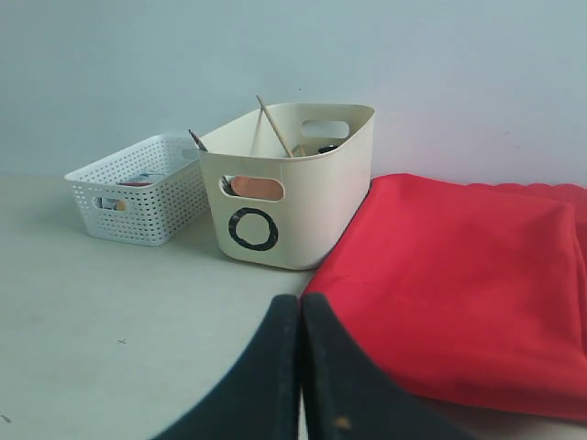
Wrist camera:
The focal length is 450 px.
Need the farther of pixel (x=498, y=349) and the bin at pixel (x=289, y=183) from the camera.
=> bin at pixel (x=289, y=183)
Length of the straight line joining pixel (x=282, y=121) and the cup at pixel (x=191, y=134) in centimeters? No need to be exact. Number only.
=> not in frame
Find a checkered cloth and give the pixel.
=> not visible
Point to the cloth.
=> (x=458, y=276)
